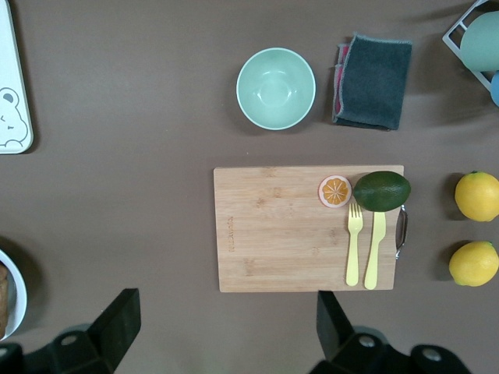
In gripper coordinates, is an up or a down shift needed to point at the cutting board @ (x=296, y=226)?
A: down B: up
A
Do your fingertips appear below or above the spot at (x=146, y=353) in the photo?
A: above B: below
A
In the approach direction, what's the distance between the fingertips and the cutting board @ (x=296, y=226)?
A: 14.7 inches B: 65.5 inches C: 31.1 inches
A
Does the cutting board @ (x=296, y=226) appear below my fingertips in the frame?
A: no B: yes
A
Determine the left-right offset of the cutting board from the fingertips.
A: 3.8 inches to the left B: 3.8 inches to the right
B
